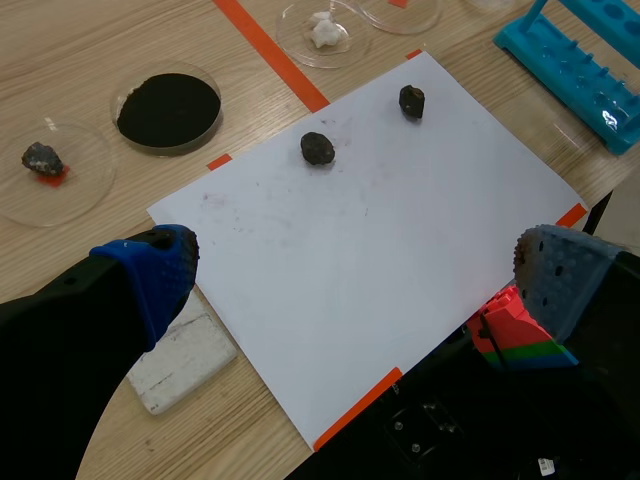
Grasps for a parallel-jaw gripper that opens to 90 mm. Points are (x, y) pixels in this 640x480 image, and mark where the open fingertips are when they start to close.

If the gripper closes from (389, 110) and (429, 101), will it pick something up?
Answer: Yes

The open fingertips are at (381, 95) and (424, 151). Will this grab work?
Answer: No

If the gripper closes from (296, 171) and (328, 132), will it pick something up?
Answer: Yes

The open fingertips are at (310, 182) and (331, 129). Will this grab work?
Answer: Yes

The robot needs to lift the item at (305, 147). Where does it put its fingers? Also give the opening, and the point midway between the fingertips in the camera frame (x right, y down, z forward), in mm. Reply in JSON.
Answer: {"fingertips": [[279, 138], [355, 166]], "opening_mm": 67, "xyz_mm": [-5, -78, 322]}

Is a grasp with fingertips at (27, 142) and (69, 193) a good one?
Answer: Yes

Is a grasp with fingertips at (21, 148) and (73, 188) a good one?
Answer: Yes

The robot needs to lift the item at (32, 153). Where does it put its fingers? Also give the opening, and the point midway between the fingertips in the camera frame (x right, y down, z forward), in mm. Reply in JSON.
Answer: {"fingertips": [[22, 185], [73, 150]], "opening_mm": 43, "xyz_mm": [-208, -60, 294]}

